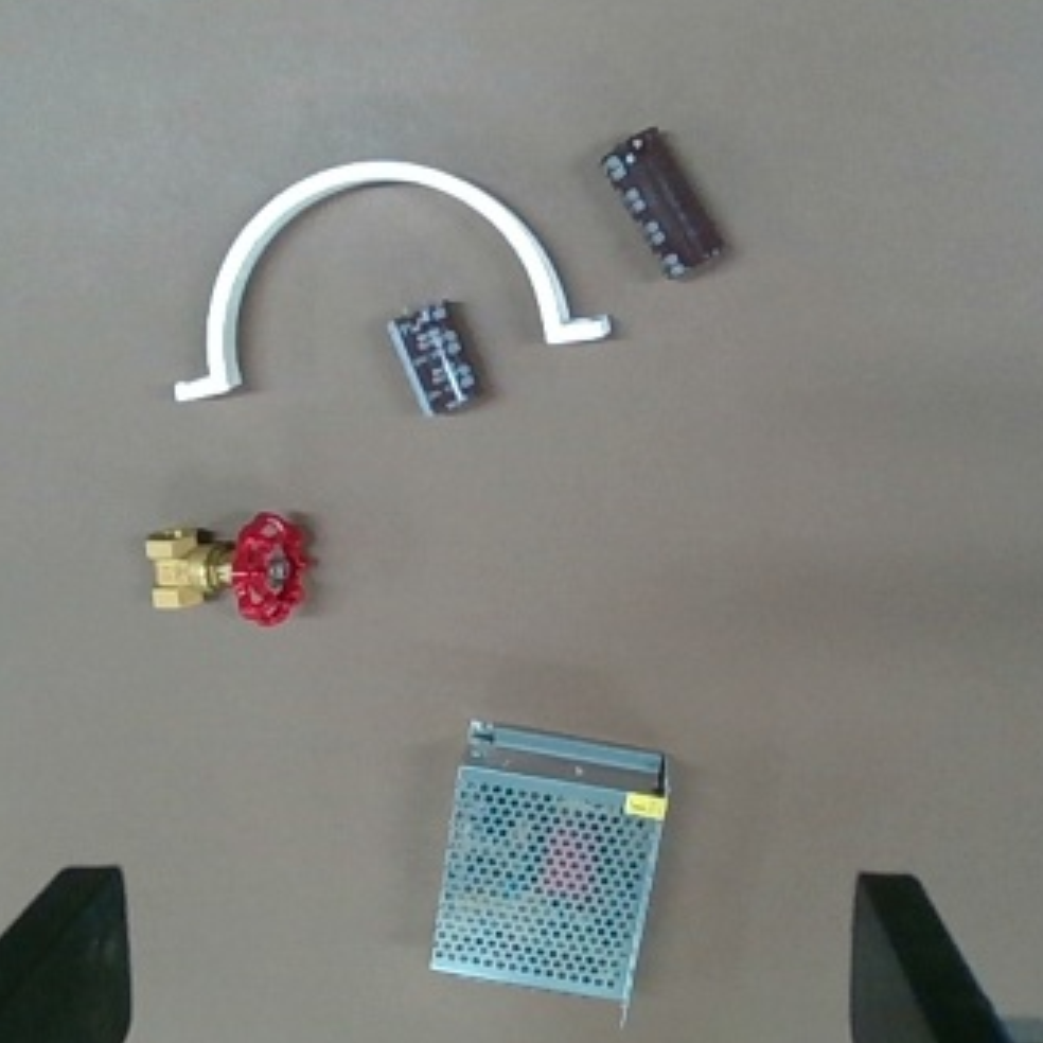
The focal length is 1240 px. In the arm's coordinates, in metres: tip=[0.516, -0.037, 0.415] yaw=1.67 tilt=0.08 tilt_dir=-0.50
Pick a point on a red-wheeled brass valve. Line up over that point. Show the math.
Red-wheeled brass valve: at (262, 564)
Where the gripper would land: (588, 465)
Error right in the picture ~ -0.148 m
Error up in the picture ~ -0.039 m
Picture right, in the arm's axes = (cos(yaw), sin(yaw)) = (cos(1.67), sin(1.67)) = (-0.099, 0.995)
Picture up, in the arm's axes = (-sin(yaw), cos(yaw)) = (-0.995, -0.099)
Move = error right * picture right + error up * picture up = -0.148 * (-0.099, 0.995) + (-0.039) * (-0.995, -0.099) = (0.053, -0.143) m
Goal = tip + move = (0.516, -0.037) + (0.053, -0.143) = (0.569, -0.180) m
Distance to move = sqrt(0.053**2 + (-0.143)**2) = 0.153 m
Already lined up (within 0.02 m)? 0.153 >= 0.02, so no
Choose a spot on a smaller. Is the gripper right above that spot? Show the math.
Smaller: at (643, 173)
Where the gripper would land: (588, 465)
Error right in the picture ~ 0.027 m
Error up in the picture ~ 0.132 m
Picture right, in the arm's axes = (cos(yaw), sin(yaw)) = (cos(1.67), sin(1.67)) = (-0.099, 0.995)
Picture up, in the arm's axes = (-sin(yaw), cos(yaw)) = (-0.995, -0.099)
Move = error right * picture right + error up * picture up = 0.027 * (-0.099, 0.995) + 0.132 * (-0.995, -0.099) = (-0.134, 0.014) m
Goal = tip + move = (0.516, -0.037) + (-0.134, 0.014) = (0.382, -0.023) m
Distance to move = sqrt((-0.134)**2 + 0.014**2) = 0.135 m
Lined up (within 0.02 m)? 0.135 >= 0.02, so no
